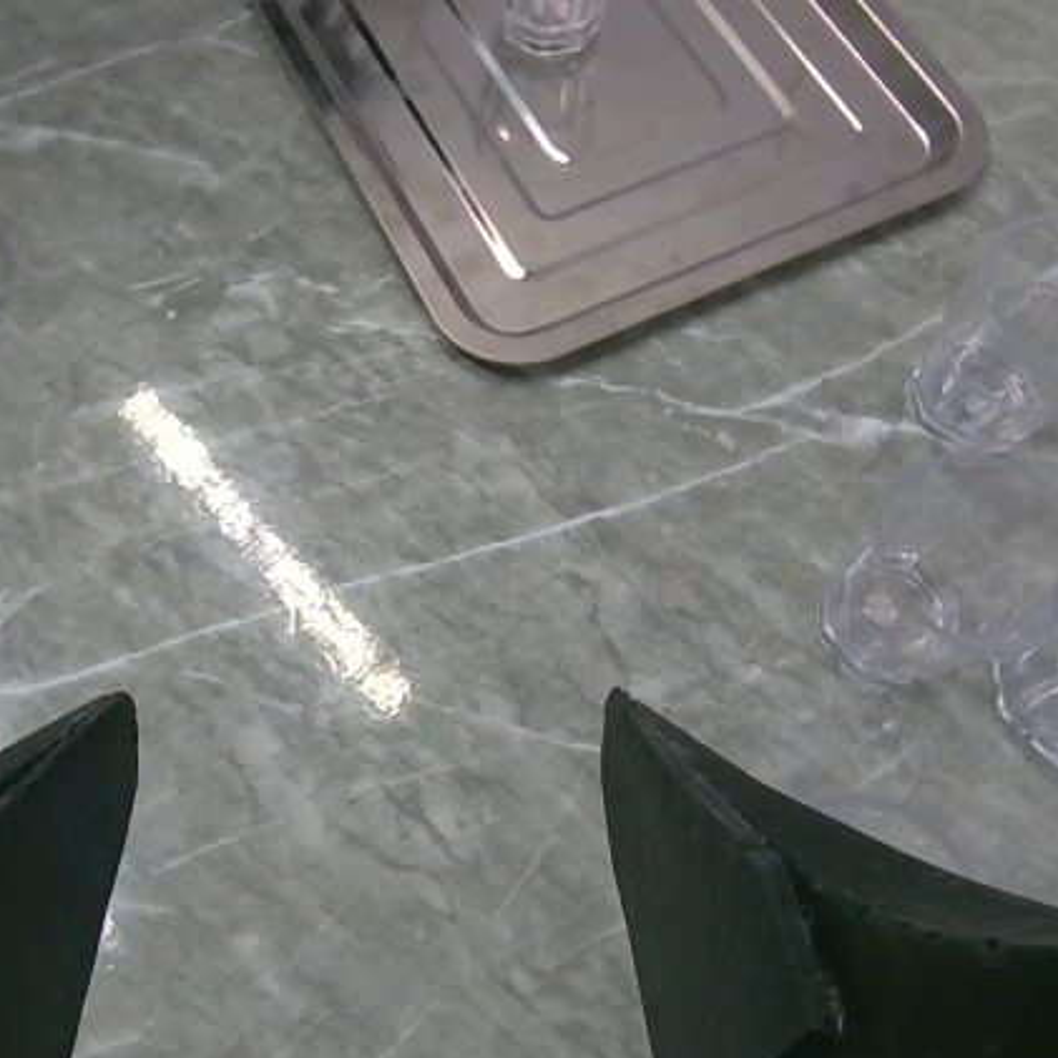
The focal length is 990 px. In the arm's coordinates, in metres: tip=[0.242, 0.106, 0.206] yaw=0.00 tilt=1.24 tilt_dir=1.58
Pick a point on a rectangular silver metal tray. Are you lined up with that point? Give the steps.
Rectangular silver metal tray: pixel (571, 199)
Where the gripper would land, going straight down: (403, 860)
Gap right in the image ≈ 0.071 m
Gap up in the image ≈ 0.276 m
Image right, in the arm's axes = (cos(yaw), sin(yaw)) = (cos(0.00), sin(0.00)) = (1.000, 0.000)
Image up, in the arm's axes = (-sin(yaw), cos(yaw)) = (0.000, 1.000)
Move = gap right × image right + gap up × image up = 0.071 × (1.000, 0.000) + 0.276 × (0.000, 1.000) = (0.071, 0.276) m
Goal = tip + move = (0.242, 0.106) + (0.071, 0.276) = (0.313, 0.382) m
Length of the move = √(0.071² + 0.276²) = 0.285 m
Lined up (within 0.02 m)? 0.285 ≥ 0.02, so no
